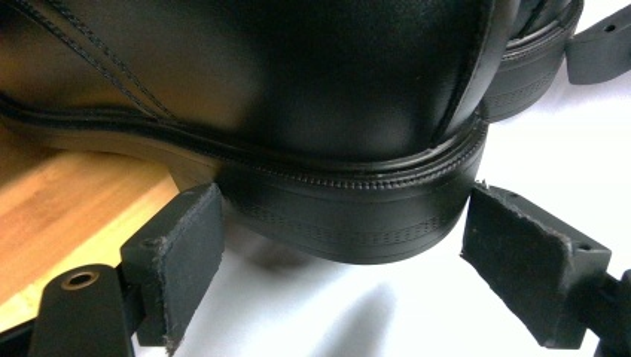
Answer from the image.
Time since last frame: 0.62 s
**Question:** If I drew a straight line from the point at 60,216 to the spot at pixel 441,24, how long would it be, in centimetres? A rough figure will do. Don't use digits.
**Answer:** Sixteen centimetres.

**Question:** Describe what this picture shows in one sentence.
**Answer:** A gripper's two dark fingers are on either side of the end of a black, stitched, leather-like item on a white surface, with a wooden surface at the left.

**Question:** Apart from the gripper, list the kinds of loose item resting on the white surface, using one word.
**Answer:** Footwear

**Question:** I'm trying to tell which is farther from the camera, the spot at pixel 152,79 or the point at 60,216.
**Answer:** The point at 60,216.

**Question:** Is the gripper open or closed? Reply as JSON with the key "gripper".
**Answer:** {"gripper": "open"}

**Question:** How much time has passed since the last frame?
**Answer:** It has been 0.62 s since the last frame.

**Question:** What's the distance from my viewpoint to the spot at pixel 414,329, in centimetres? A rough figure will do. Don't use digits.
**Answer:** Thirteen centimetres.

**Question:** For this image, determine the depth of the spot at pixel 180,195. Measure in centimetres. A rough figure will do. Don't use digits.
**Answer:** Nine centimetres.

